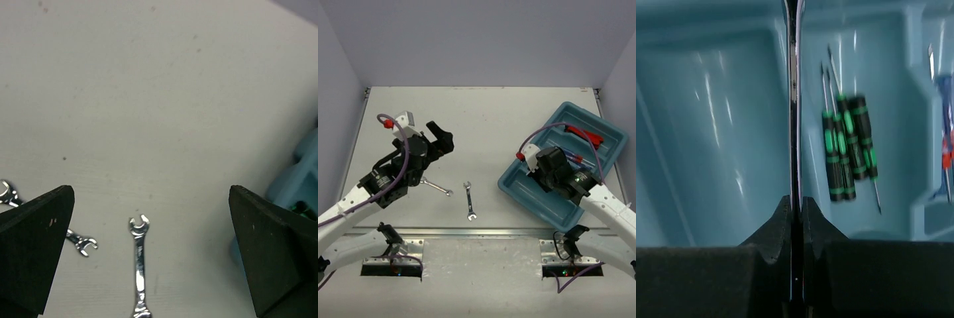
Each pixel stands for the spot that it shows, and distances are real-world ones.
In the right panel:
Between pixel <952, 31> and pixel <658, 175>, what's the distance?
About 32.7 centimetres.
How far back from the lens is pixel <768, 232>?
Looks like 9.1 centimetres.
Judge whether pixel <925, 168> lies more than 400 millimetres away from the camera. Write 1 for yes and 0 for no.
0
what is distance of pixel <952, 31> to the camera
28.3 centimetres, roughly.
